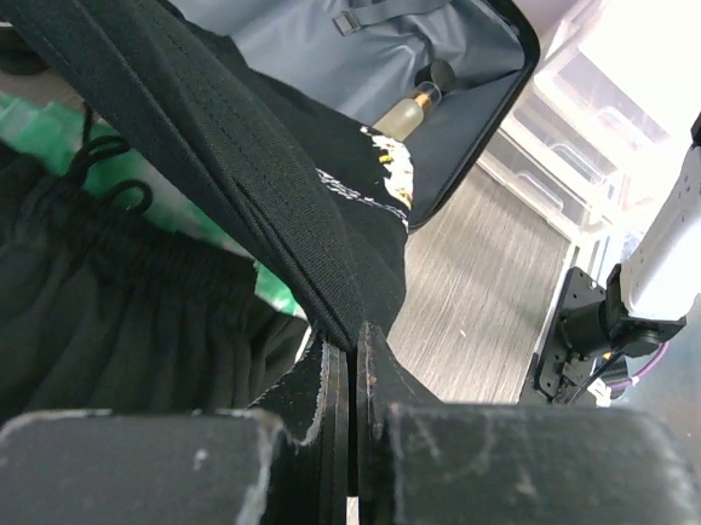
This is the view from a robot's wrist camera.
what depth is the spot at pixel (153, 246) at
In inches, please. Estimated at 10.4 in.
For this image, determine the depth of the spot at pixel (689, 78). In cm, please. It's about 53.4 cm away.
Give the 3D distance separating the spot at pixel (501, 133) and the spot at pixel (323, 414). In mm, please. It's about 596 mm.
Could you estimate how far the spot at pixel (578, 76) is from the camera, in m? About 0.521 m from the camera.
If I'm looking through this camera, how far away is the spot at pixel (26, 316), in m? 0.217 m from the camera.
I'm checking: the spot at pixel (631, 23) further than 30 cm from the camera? yes
